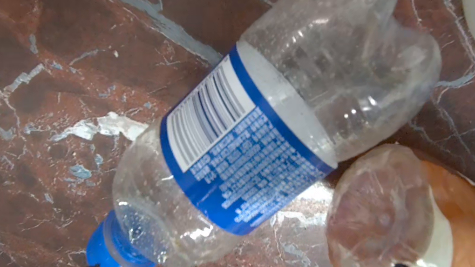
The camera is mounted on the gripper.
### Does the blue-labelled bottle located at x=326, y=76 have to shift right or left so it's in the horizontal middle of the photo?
left

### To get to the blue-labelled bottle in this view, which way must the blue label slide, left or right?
right

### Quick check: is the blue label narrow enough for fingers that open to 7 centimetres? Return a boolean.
true

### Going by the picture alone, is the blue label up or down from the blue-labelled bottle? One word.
down

